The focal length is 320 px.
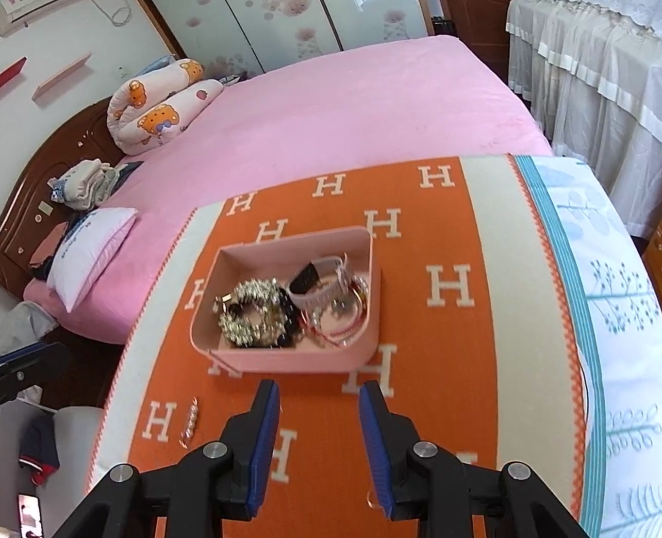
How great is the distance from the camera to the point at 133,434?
281 millimetres

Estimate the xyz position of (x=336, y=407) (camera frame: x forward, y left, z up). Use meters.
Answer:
(0.243, -0.005, -0.113)

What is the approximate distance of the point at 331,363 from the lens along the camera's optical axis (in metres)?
0.248

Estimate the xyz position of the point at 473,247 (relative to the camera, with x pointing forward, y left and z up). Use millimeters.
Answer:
(301, -145, 25)

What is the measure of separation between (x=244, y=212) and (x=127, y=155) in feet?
5.849

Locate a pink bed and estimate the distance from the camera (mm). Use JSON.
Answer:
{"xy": [356, 98], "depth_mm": 964}

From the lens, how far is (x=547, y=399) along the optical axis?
0.189m

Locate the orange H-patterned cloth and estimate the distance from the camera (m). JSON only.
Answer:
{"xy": [459, 397], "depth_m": 0.217}

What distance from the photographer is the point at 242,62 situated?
227.3 cm

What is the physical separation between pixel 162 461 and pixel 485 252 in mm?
397

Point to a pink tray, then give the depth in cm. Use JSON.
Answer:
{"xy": [284, 359], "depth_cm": 25.1}

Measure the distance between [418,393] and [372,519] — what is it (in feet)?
0.346

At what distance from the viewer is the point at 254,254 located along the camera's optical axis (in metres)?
0.342

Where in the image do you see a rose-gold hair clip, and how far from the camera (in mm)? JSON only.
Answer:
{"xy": [191, 421], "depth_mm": 269}

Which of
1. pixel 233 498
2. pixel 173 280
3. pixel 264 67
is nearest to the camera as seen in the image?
pixel 233 498

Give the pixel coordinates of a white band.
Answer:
(330, 281)

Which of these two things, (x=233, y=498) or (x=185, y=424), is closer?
(x=233, y=498)

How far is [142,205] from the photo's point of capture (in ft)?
3.298

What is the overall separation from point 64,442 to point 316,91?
1474 millimetres

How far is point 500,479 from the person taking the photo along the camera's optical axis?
0.058 meters

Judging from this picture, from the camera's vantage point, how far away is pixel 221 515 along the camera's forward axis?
0.177 feet

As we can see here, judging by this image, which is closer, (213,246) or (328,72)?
(213,246)
